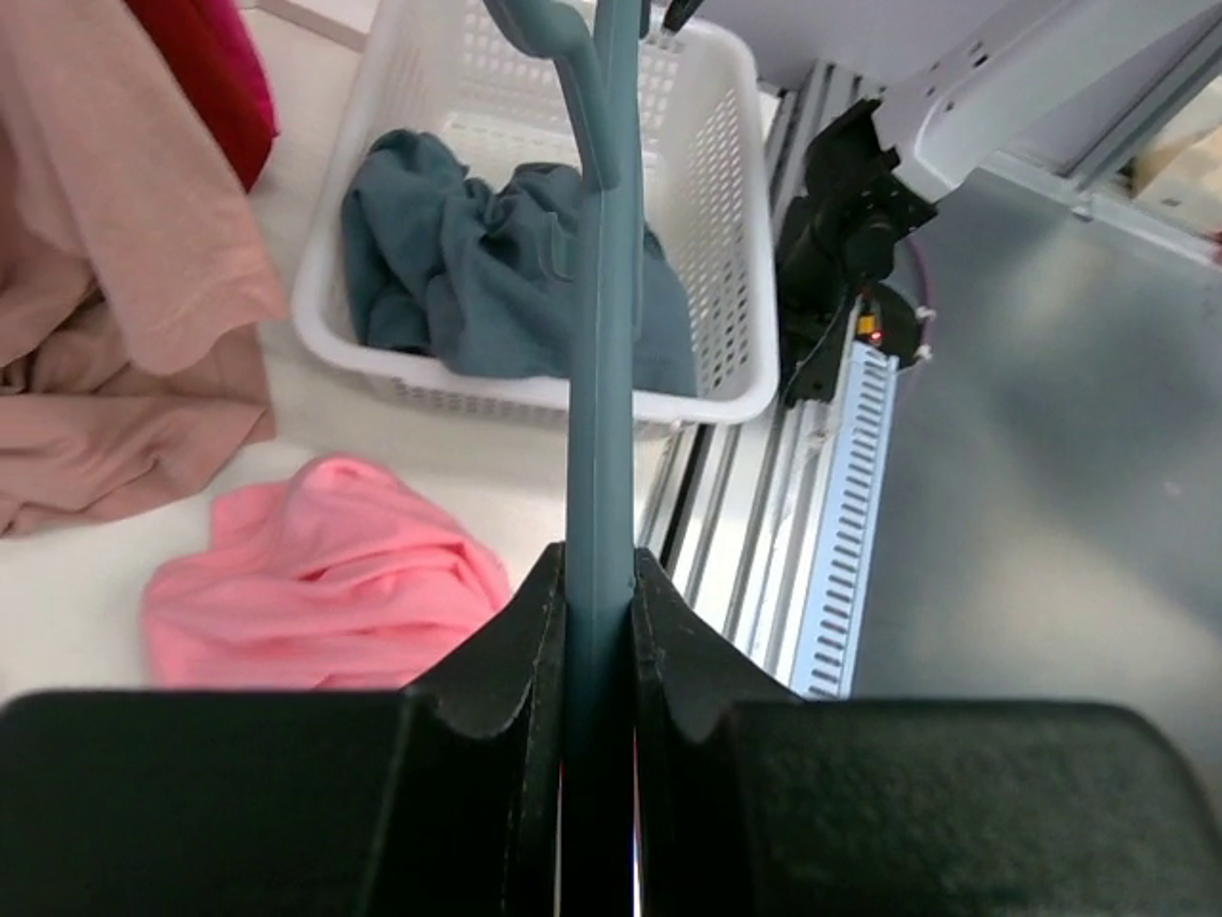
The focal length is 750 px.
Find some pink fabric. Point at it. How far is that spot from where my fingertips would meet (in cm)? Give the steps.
Where the fingertips would meet: at (604, 562), depth ≈ 14.9 cm
Pink fabric: at (333, 581), depth ≈ 35.6 cm
Forward = object depth - fingertip depth = 35.6 - 14.9 = 20.7 cm
Right of the fingertips ≈ -13.3 cm
Down from the fingertips ≈ 3.6 cm
Total distance = √(forward² + right² + down²) = √(20.7² + (-13.3)² + 3.6²) = 24.9 cm
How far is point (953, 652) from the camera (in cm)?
49.3
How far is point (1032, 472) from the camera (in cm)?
57.6
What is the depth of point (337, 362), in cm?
36.9
